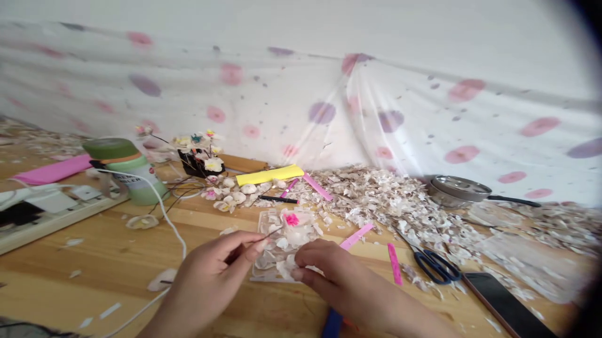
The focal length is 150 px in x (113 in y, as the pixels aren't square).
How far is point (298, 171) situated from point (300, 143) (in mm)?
149

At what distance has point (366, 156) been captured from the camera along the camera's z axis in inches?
22.72

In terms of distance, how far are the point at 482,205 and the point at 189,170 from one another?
1.18 meters

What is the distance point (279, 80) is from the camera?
444 millimetres

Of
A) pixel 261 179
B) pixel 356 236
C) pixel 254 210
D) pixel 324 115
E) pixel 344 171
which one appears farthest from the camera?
pixel 344 171

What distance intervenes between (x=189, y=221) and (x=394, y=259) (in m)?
0.53

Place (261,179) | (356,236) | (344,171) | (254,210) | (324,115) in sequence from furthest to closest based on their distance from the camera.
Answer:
(344,171), (261,179), (324,115), (254,210), (356,236)

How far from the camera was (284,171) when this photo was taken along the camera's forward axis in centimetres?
59.8

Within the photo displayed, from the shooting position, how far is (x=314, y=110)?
0.49m

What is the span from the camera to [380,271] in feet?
1.08

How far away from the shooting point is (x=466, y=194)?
0.50 metres

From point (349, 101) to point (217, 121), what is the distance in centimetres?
49.5

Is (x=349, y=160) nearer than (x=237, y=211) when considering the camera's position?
No

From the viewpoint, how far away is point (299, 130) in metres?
0.55

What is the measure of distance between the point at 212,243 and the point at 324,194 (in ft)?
1.32

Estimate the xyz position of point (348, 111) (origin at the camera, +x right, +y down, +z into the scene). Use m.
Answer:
(0.145, -0.252, 0.474)

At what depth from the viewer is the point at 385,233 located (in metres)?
0.42

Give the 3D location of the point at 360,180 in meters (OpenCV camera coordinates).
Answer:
(0.205, 0.050, 0.528)

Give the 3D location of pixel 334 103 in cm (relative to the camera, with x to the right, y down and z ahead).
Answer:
(10.1, -28.3, 47.0)

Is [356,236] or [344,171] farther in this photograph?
[344,171]

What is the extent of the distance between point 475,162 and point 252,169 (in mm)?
859

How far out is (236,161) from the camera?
66.7 cm

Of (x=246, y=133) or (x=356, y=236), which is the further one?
(x=246, y=133)
